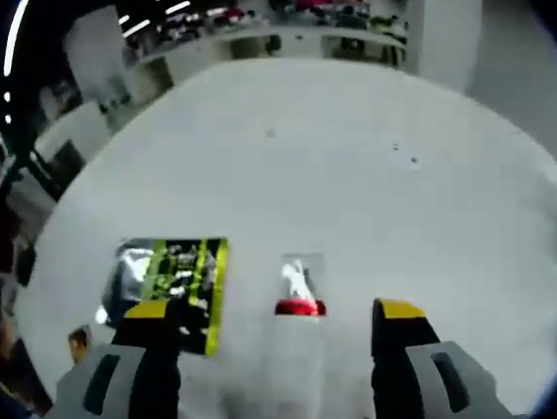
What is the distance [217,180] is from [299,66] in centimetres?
55.0

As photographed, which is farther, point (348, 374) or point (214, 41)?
point (214, 41)

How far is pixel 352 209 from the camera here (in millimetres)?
223

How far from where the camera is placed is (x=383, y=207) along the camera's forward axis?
0.726 ft

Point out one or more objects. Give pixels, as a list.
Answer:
- red band [299, 308]

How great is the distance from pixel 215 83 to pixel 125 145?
0.321m

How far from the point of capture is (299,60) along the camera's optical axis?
0.629 metres

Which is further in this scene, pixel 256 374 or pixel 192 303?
pixel 192 303

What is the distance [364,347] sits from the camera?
140mm

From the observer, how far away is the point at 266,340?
0.502 feet

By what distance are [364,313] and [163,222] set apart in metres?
0.245

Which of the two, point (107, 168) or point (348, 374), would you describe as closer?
point (348, 374)

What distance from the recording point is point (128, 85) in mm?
2250

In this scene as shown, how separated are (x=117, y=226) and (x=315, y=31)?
2197 mm

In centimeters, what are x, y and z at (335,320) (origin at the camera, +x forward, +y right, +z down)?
(15.8, 4.9, 9.5)

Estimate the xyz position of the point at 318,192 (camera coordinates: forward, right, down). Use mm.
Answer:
(242, 47, -20)

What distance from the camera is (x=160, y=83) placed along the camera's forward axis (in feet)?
8.318

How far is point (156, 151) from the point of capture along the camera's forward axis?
34.0cm
